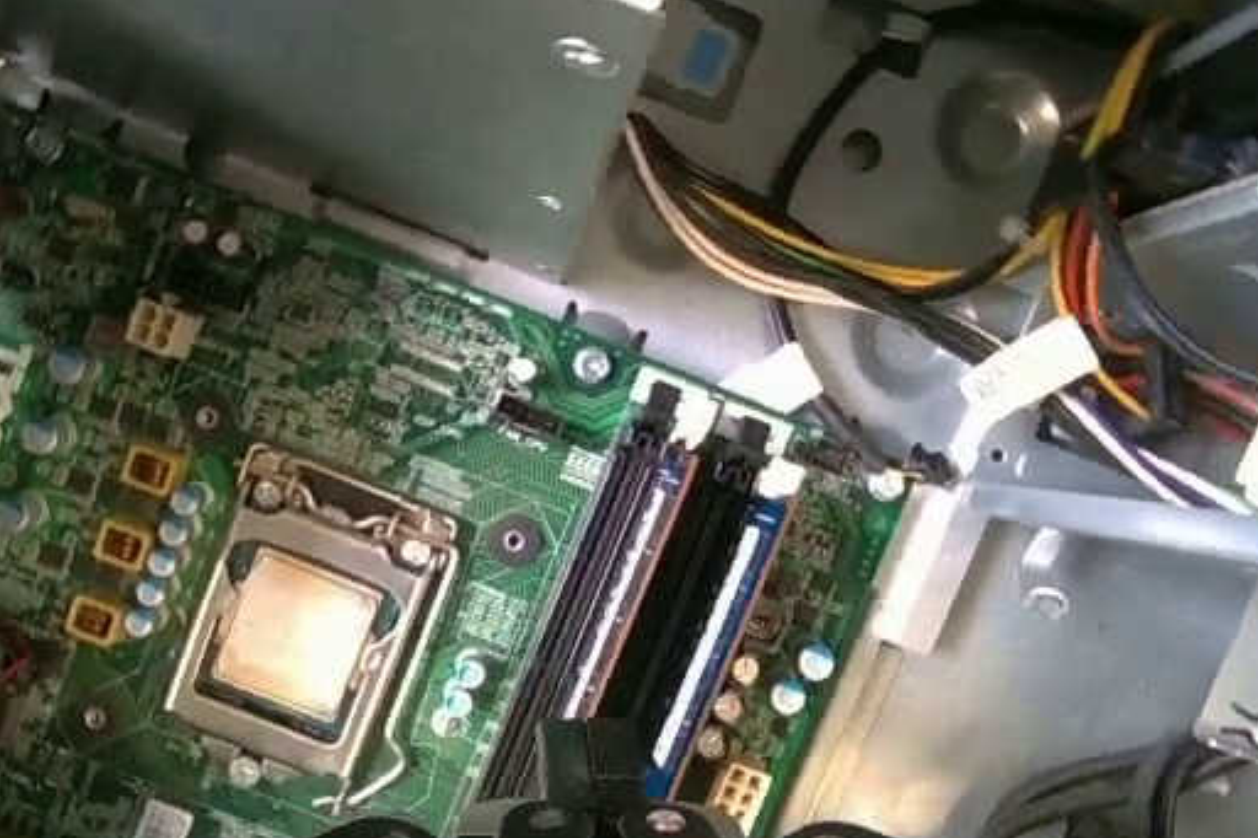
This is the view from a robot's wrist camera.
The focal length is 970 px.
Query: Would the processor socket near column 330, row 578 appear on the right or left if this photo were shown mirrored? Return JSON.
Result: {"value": "right"}
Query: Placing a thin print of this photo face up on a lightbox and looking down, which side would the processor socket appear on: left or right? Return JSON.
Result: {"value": "left"}
